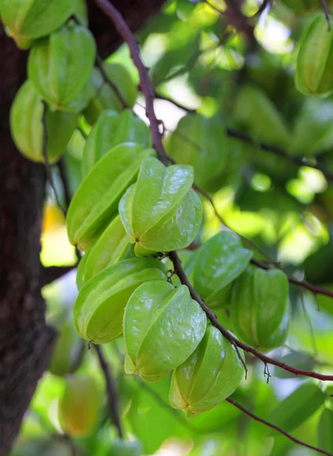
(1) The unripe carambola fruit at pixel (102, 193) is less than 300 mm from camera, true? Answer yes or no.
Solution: no
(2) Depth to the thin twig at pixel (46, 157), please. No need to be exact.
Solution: Close to 76 cm.
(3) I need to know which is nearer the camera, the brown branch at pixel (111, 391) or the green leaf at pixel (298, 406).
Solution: The green leaf is the nearer one.
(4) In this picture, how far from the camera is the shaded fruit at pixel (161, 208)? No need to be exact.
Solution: About 60 cm.
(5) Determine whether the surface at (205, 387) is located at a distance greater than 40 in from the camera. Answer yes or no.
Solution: no
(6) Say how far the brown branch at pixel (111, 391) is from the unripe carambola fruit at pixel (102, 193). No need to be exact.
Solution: Best guess: 36 cm.
